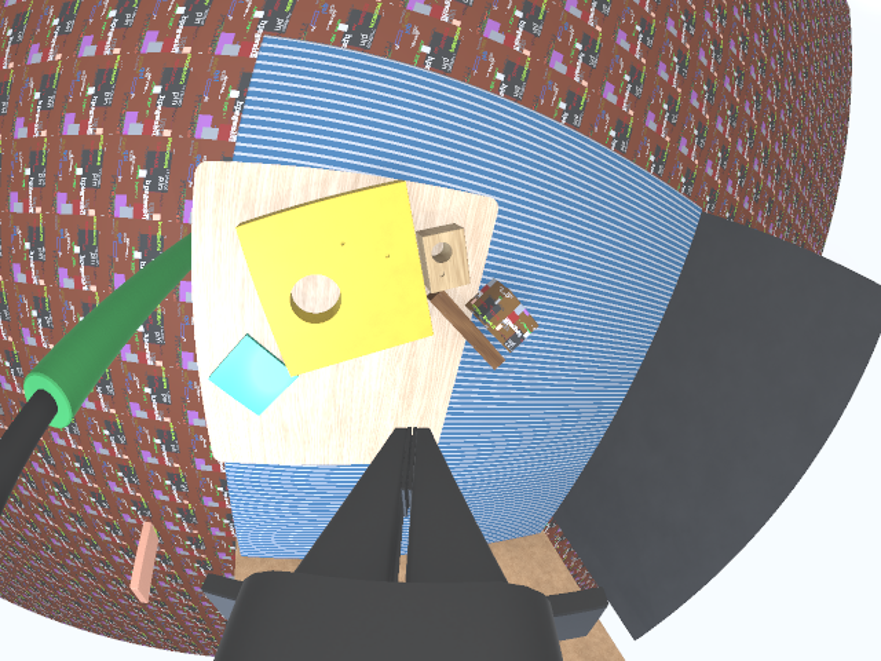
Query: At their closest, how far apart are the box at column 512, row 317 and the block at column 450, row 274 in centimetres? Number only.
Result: 3.1
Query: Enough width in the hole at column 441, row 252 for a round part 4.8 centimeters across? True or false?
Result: false
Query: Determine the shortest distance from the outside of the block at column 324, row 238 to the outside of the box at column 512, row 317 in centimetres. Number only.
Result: 4.8
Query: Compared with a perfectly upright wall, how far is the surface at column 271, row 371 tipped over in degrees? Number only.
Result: 90
